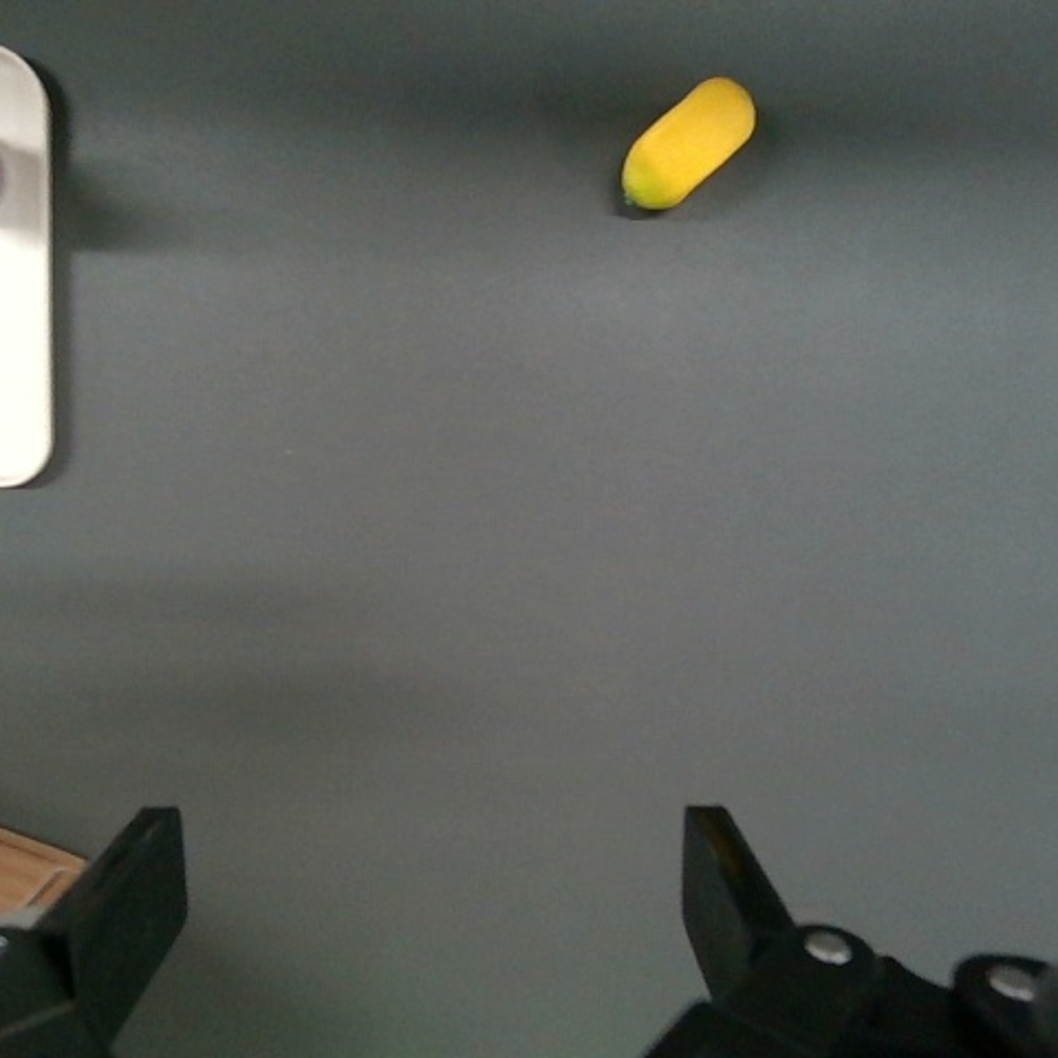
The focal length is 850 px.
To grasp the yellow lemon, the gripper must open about 41 mm.
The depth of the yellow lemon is 472 mm.
